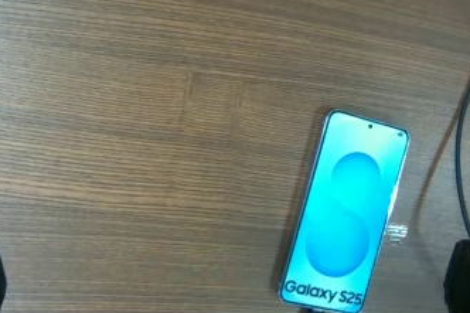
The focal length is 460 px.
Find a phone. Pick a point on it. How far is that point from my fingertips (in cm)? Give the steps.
Where the fingertips would meet: at (225, 264), depth ≈ 9.5 cm
Phone: at (360, 159), depth ≈ 34.1 cm
Forward = object depth − fingertip depth = 34.1 − 9.5 = 24.6 cm
Right of the fingertips ≈ 9.8 cm
Down from the fingertips ≈ 0.9 cm
Distance = √(forward² + right² + down²) = √(24.6² + 9.8² + 0.9²) = 26.5 cm
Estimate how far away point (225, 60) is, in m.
0.324
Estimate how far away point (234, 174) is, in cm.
32.9
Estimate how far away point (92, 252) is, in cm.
30.7
